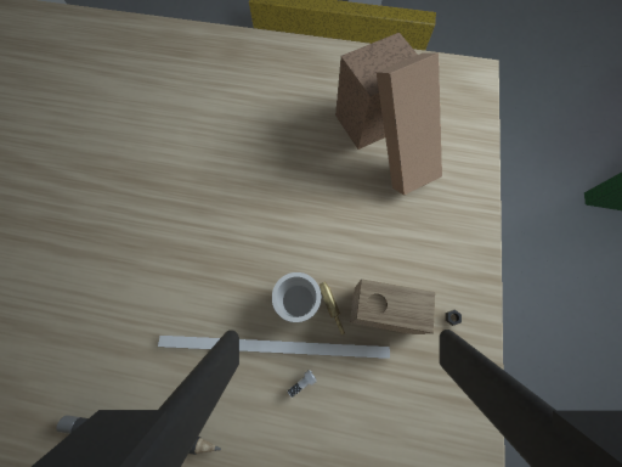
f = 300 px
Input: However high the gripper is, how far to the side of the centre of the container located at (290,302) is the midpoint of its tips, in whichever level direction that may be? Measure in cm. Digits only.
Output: 4.9
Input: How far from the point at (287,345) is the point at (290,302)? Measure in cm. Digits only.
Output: 4.1
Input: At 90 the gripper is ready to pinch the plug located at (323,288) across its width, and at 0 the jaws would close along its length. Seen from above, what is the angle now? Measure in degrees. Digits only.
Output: 69
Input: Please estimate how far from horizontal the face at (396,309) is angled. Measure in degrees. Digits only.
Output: 0
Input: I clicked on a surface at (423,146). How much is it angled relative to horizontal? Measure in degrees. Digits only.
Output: 54
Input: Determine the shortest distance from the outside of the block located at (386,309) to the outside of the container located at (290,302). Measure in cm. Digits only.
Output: 3.1
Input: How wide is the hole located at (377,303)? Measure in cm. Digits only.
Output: 1.7
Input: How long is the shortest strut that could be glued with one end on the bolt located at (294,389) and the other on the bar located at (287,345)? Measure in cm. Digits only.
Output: 1.3
